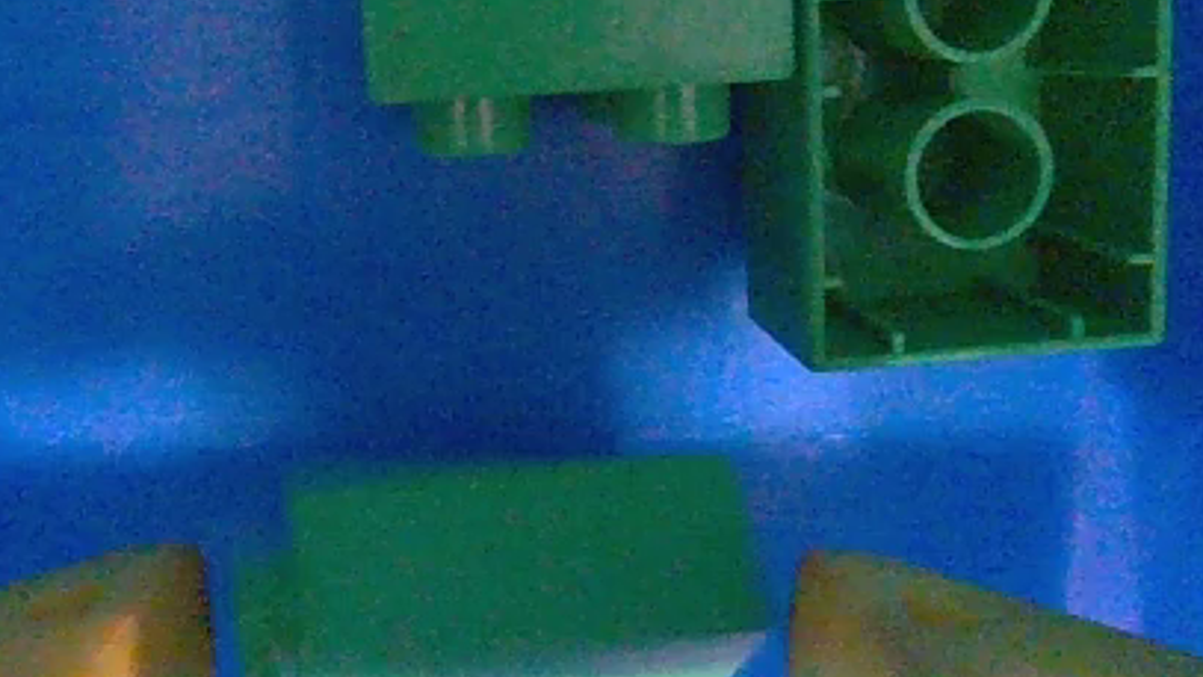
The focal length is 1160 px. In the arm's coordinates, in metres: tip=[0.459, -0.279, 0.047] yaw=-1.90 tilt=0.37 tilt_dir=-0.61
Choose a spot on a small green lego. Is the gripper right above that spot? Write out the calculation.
Small green lego: pixel (498, 607)
Spot straight below the gripper: (497, 610)
Offset right in the image ≈ 0.000 m
Offset up in the image ≈ 0.001 m
Image right, in the arm's axes = (cos(yaw), sin(yaw)) = (cos(-1.90), sin(-1.90)) = (-0.323, -0.946)
Image up, in the arm's axes = (-sin(yaw), cos(yaw)) = (0.946, -0.323)
Move = offset right × image right + offset up × image up = 0.000 × (-0.323, -0.946) + 0.001 × (0.946, -0.323) = (0.001, 0.000) m
New position = tip + move = (0.459, -0.279) + (0.001, 0.000) = (0.460, -0.279) m
Length of the move = √(0.001² + 0.000²) = 0.001 m
Lined up (within 0.02 m)? 0.001 < 0.02, so yes
